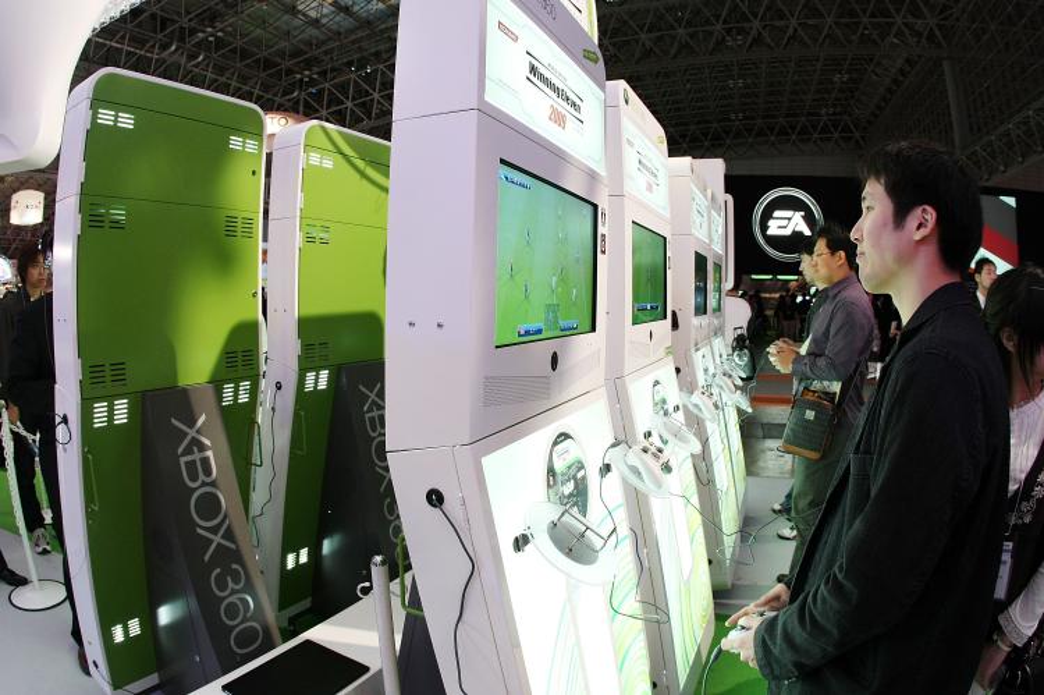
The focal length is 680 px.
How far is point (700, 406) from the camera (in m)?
3.143
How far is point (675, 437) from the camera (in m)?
2.479
